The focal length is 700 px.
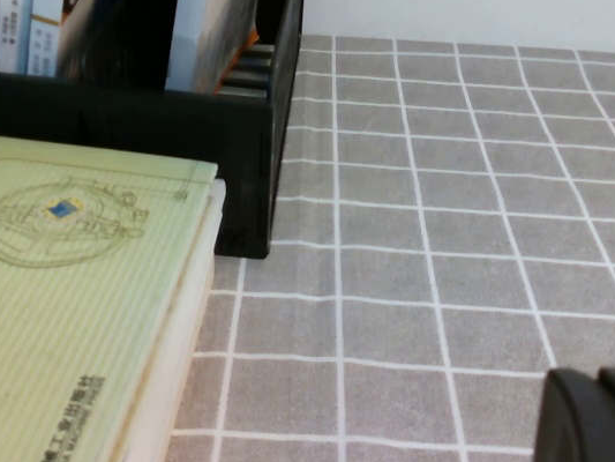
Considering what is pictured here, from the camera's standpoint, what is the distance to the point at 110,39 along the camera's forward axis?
346 millimetres

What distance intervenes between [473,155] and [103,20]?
240 mm

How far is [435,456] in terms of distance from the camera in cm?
27.9

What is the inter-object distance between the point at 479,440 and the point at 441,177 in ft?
0.621

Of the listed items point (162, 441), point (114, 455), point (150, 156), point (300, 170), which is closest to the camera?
point (114, 455)

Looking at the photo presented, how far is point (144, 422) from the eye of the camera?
0.220m

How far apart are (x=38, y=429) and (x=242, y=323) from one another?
136mm

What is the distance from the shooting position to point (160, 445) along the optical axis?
0.783 feet

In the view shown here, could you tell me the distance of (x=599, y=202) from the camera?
1.392 ft

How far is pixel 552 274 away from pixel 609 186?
103 millimetres

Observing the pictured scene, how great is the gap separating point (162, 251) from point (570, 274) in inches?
8.81

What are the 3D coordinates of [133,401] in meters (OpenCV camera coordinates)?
(-0.052, 0.051, 0.212)

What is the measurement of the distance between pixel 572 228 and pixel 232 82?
0.836ft

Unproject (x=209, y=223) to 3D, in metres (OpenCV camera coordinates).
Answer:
(-0.042, -0.003, 0.303)

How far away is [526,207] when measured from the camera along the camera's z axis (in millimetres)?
416

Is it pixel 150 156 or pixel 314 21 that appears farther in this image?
pixel 314 21

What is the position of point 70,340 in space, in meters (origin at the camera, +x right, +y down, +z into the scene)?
(-0.075, 0.035, 0.224)

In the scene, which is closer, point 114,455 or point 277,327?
point 114,455

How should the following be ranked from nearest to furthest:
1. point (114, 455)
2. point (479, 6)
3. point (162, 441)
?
point (114, 455)
point (162, 441)
point (479, 6)

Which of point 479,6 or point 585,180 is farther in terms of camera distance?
point 479,6

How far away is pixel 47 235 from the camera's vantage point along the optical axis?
0.262 meters

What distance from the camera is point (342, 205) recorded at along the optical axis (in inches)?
15.92

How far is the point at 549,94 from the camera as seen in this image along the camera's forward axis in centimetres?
52.5
